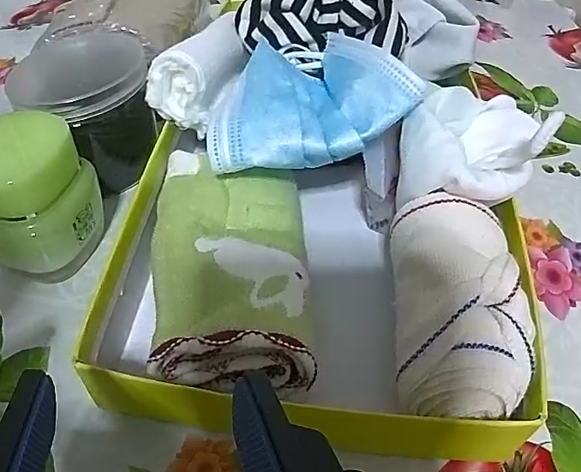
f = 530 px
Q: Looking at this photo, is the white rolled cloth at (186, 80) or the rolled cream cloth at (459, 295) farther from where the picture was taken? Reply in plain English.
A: Farther: the white rolled cloth
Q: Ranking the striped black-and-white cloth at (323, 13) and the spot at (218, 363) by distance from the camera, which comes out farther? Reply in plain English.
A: The farther one is the striped black-and-white cloth at (323, 13).
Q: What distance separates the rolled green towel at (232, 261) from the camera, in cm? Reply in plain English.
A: 17.5 cm, roughly.
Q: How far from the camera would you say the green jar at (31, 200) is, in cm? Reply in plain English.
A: Around 17.9 cm.
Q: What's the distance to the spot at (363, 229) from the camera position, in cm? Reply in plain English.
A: It's about 23.4 cm away.
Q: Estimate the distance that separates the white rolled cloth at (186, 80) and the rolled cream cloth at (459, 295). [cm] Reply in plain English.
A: 14.6 cm
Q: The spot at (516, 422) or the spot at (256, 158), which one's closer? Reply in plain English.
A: Looks like the spot at (516, 422).
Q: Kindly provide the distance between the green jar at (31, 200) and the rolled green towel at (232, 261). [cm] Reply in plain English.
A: It comes to 8.0 cm.
